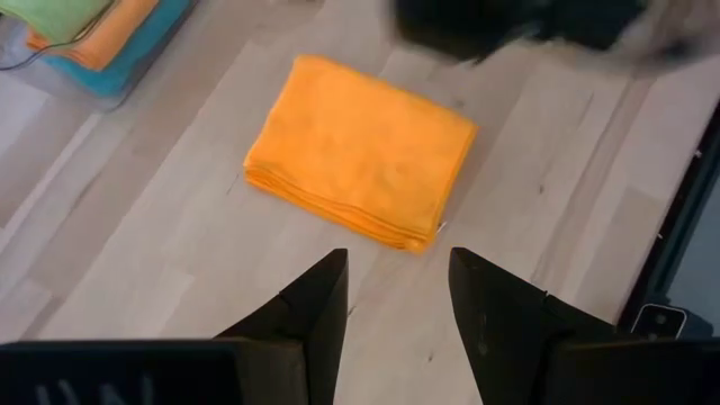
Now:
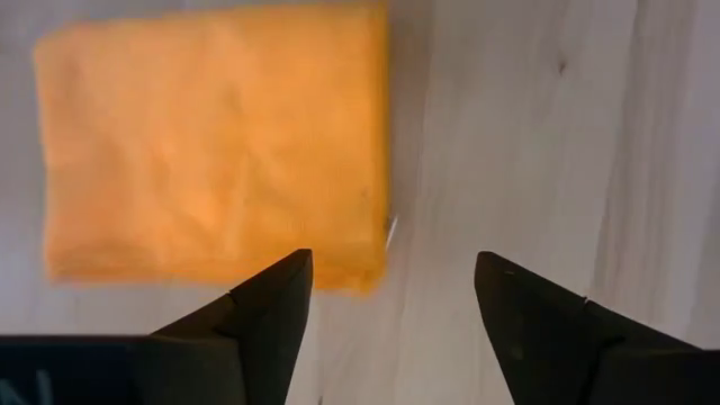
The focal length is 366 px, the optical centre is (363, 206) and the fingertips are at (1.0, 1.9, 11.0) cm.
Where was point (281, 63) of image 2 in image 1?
[419, 128]
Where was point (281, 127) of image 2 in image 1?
[404, 155]
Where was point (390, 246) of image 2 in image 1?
[438, 234]
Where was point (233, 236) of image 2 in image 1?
[356, 196]
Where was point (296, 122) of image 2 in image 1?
[413, 156]
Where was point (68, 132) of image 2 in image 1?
[291, 104]
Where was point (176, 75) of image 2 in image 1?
[364, 107]
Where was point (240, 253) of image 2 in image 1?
[357, 205]
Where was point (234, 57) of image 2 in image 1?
[398, 114]
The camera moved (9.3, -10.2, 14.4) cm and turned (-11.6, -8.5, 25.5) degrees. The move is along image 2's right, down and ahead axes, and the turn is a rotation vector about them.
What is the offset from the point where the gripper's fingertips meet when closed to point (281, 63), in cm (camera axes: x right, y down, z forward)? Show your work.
In image 1: (419, 128)
Lens distortion: small
With the camera's turn undone = (419, 128) rotated by (11.6, 8.5, -25.5) degrees = (420, 13)
Shift in x = 420 − 281 = 139 px
Pixels from centre = 420 − 363 = 57 px
Depth = (focal length × move right − pixels from centre × move ahead) ÷ shift = (366 × 9.3 − 57 × 14.4) ÷ 139 = (3403.8 − 820.8) ÷ 139 = 2583 ÷ 139 = 18.6 cm
Right of the camera = (x − centre x) × depth ÷ focal length = (281 − 363) × 18.6 ÷ 366 = -4.2 cm
Down from the camera = (y − centre y) × depth ÷ focal length = (63 − 206) × 18.6 ÷ 366 = -7.3 cm
Offset = (right, down, depth) − fingertips = (-4.2, -7.3, 18.6) − (1.0, 1.9, 11.0) = (-5.2, -9.2, 7.6) cm
Would closing now pinch that exact spot? no
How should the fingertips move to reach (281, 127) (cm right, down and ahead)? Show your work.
In image 1: (404, 155)
Lens distortion: small
With the camera's turn undone = (404, 155) rotated by (11.6, 8.5, -25.5) degrees = (417, 50)
Shift in x = 417 − 281 = 136 px
Pixels from centre = 417 − 363 = 54 px
Depth = (focal length × move right − pixels from centre × move ahead) ÷ shift = (366 × 9.3 − 54 × 14.4) ÷ 136 = (3403.8 − 777.6) ÷ 136 = 2626.2 ÷ 136 = 19.3 cm
Right of the camera = (x − centre x) × depth ÷ focal length = (281 − 363) × 19.3 ÷ 366 = -4.3 cm
Down from the camera = (y − centre y) × depth ÷ focal length = (127 − 206) × 19.3 ÷ 366 = -4.2 cm
Offset = (right, down, depth) − fingertips = (-4.3, -4.2, 19.3) − (1.0, 1.9, 11.0) = (-5.3, -6.1, 8.3) cm
Would closing now pinch that exact spot? no
